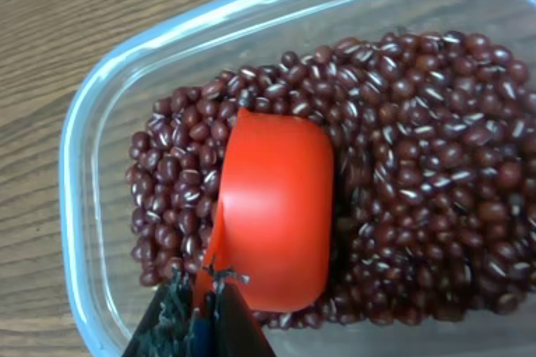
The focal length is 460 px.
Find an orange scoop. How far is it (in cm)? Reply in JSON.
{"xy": [268, 243], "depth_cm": 11.9}
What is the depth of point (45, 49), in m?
0.27
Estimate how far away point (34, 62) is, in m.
0.27
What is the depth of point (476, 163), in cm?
13.4
